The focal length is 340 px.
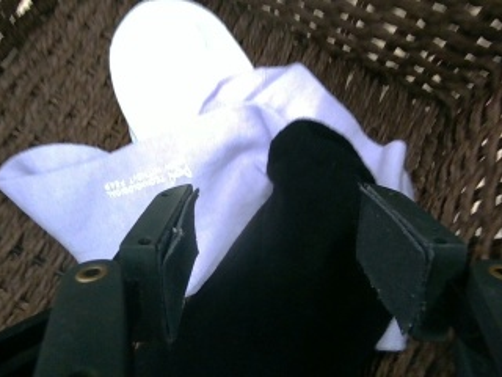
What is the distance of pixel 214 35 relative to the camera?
0.200m

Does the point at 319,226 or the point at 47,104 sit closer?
the point at 319,226

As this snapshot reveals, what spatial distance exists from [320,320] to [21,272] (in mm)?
145

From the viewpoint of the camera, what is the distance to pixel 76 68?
192 millimetres

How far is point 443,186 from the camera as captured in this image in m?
0.177

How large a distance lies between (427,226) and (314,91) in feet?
0.433

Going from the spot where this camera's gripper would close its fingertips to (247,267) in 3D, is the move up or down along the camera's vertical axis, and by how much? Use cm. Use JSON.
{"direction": "down", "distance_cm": 2.7}

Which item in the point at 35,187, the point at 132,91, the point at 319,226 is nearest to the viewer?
the point at 319,226

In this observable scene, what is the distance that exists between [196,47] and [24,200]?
0.395 ft

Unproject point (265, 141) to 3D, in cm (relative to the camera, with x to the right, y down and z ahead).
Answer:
(0.8, -2.4, 17.4)

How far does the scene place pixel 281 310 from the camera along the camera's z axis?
5.46 inches

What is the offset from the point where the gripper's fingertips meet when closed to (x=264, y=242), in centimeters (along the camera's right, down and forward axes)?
(-0.2, 1.5, 3.2)

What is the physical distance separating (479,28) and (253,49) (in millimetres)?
117

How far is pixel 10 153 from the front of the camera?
0.577 ft

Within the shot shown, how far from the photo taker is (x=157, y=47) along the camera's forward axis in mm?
190

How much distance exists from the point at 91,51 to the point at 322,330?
0.631ft

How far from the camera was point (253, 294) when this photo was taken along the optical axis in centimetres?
14.4

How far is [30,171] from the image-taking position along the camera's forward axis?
0.165 metres

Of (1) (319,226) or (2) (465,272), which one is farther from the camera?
(1) (319,226)

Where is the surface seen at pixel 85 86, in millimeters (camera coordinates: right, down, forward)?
(-94, -57, 191)

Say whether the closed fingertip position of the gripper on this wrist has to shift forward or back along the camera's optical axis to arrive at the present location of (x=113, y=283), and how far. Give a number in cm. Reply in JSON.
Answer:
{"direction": "back", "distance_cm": 4.9}

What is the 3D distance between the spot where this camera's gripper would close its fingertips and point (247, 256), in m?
0.044

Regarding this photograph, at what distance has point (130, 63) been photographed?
187mm

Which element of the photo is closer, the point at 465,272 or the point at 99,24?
the point at 465,272

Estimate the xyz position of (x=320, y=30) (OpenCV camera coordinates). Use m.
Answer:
(0.041, -0.093, 0.201)

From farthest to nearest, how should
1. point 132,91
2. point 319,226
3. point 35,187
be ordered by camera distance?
point 132,91
point 35,187
point 319,226

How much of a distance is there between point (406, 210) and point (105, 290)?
7.0 centimetres
